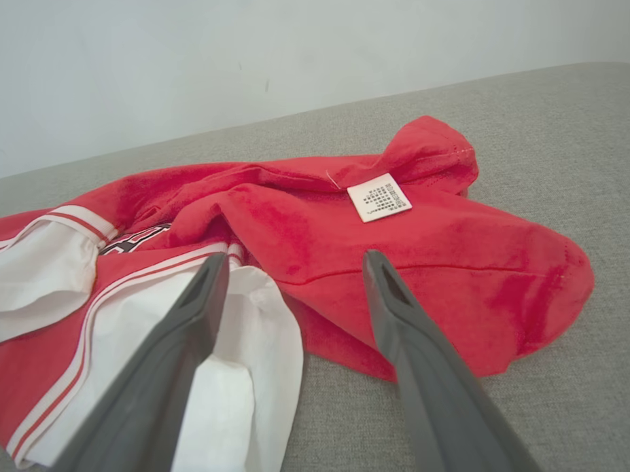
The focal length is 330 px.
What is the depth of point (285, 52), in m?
0.523
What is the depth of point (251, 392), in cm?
15.8
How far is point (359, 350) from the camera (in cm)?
15.9
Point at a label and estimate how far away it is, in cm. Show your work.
Location: (378, 197)
Edges: (355, 207), (401, 190)
Size in the image = √((401 - 355)² + (207 - 190)²) = 49 px
True size ≈ 2.7 cm
Distance = focal length × true size / size in the image = 330 × 2.7 / 49 = 18.2 cm
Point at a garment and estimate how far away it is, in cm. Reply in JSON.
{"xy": [22, 272], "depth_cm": 19.6}
